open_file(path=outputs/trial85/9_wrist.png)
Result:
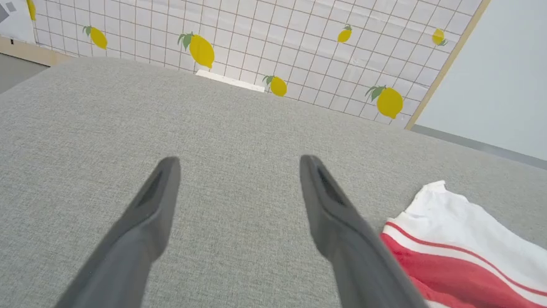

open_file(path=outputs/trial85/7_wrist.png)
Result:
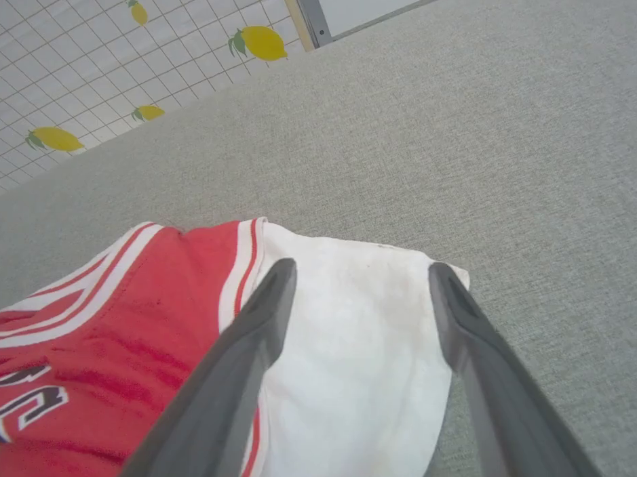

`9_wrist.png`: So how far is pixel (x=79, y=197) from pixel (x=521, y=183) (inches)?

Around 20.0 inches.

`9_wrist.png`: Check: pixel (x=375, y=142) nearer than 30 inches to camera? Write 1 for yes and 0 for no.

1

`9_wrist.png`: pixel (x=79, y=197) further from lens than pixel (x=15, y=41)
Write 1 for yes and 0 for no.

0

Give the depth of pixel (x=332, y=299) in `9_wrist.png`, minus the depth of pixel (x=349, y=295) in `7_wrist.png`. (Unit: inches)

1.7 inches.

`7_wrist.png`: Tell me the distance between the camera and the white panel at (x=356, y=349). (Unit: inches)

Around 6.1 inches.

